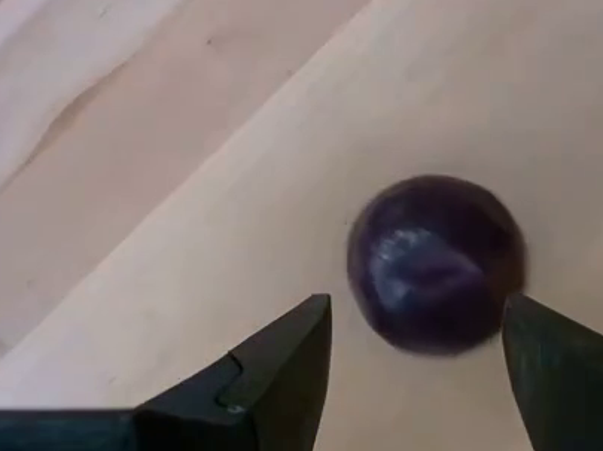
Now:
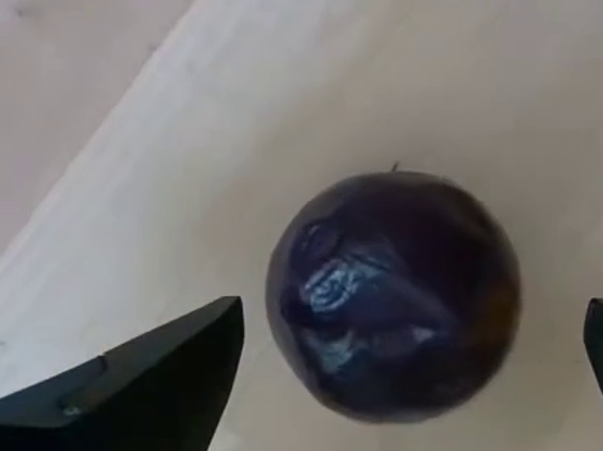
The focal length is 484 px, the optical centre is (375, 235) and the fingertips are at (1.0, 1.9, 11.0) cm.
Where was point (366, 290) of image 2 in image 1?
[420, 249]
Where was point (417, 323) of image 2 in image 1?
[453, 275]
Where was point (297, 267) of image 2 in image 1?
[372, 230]
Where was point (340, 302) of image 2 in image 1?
[400, 256]
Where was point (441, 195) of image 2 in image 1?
[479, 194]
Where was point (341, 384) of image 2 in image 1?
[393, 315]
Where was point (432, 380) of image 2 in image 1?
[455, 319]
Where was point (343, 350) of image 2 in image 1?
[398, 289]
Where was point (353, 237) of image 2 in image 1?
[415, 214]
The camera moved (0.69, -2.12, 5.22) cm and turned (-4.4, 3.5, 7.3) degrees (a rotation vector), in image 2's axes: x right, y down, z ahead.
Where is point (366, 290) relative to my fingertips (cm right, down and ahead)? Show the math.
Same point in image 1: (420, 249)
Lens distortion: small
Corrected for the turn = (420, 249) rotated by (4.4, -3.5, -7.3) degrees = (389, 208)
Shift in y = 208 - 290 = -82 px
Pixels from centre = 208 - 235 = -27 px
Depth = (focal length * move down - pixels from centre * move ahead) / shift = (484 * (-2.12) - (-27) * 5.22) / (-82) = (-1026.08 - (-140.94)) / (-82) = -885.14 / (-82) = 10.8 cm
Right of the camera = (x - centre x) * depth / focal length = (366 - 375) * 10.8 / 484 = -0.2 cm
Down from the camera = (y - centre y) * depth / focal length = (290 - 235) * 10.8 / 484 = 1.2 cm
From the fingertips = (right, down, depth) - fingertips = (-0.2, 1.2, 10.8) - (1.0, 1.9, 11.0) = (-1.2, -0.7, -0.2) cm
Between the fingers? yes
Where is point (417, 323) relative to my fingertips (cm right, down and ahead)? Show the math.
Same point in image 1: (453, 275)
Lens distortion: small
Corrected for the turn = (453, 275) rotated by (4.4, -3.5, -7.3) degrees = (425, 229)
Shift in y = 229 - 323 = -94 px
Pixels from centre = 229 - 235 = -6 px
Depth = (focal length * move down - pixels from centre * move ahead) / shift = (484 * (-2.12) - (-6) * 5.22) / (-94) = (-1026.08 - (-31.32)) / (-94) = -994.76 / (-94) = 10.6 cm
Right of the camera = (x - centre x) * depth / focal length = (417 - 375) * 10.6 / 484 = 0.9 cm
Down from the camera = (y - centre y) * depth / focal length = (323 - 235) * 10.6 / 484 = 1.9 cm
From the fingertips = (right, down, depth) - fingertips = (0.9, 1.9, 10.6) - (1.0, 1.9, 11.0) = (-0.1, 0.0, -0.4) cm
Between the fingers? yes
